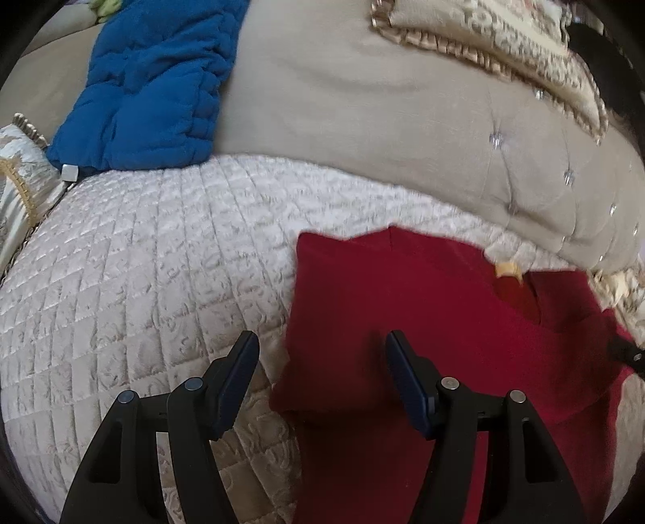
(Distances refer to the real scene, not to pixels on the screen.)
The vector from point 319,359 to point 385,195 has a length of 0.260 m.
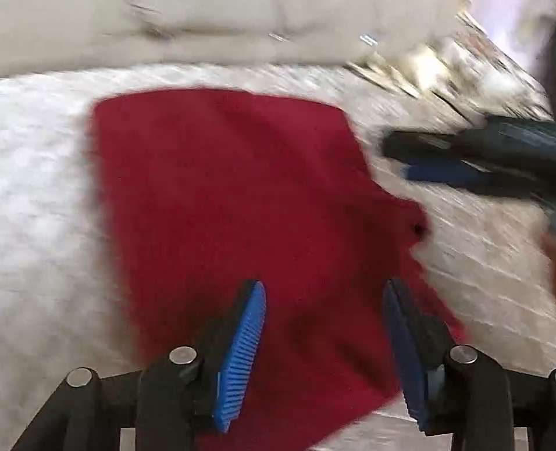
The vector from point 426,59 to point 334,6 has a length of 0.211 m.
